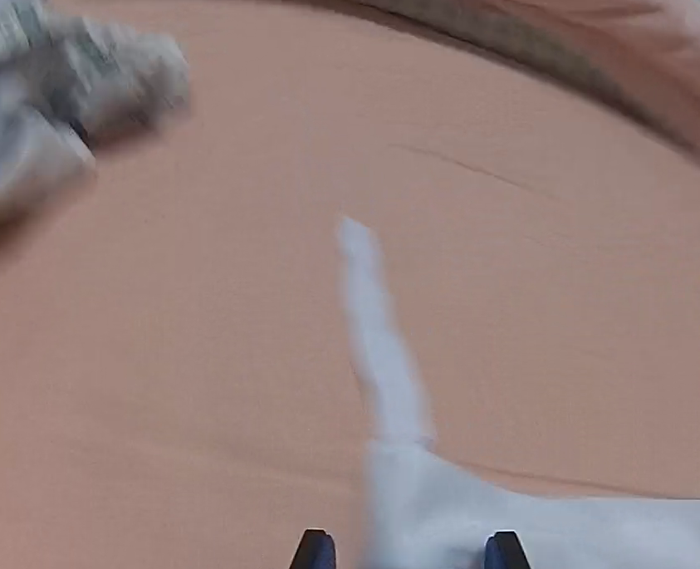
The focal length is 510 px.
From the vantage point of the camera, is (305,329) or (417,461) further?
(305,329)

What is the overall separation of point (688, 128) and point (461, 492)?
56.1cm

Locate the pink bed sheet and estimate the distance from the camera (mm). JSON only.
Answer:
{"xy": [181, 357], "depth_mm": 162}

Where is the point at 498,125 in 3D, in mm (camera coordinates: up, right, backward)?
(122, 105, -359)

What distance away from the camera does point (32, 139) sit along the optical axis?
0.620 feet

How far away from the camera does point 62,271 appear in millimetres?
179

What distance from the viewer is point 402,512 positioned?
0.446 feet

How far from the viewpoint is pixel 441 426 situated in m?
0.16

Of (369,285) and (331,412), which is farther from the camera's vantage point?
(369,285)

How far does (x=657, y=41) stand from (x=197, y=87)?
1.420ft

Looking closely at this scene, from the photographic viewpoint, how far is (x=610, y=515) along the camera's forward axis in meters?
0.15

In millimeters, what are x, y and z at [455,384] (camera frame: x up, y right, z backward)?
(-35, 37, -176)

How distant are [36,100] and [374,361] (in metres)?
0.20

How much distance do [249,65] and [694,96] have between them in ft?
1.54

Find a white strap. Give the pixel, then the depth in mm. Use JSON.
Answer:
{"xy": [380, 333], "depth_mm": 186}

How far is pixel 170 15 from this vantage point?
1.376 feet

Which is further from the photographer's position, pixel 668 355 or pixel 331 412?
pixel 668 355

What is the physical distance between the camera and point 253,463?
0.14 metres

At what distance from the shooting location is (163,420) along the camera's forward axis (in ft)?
0.47
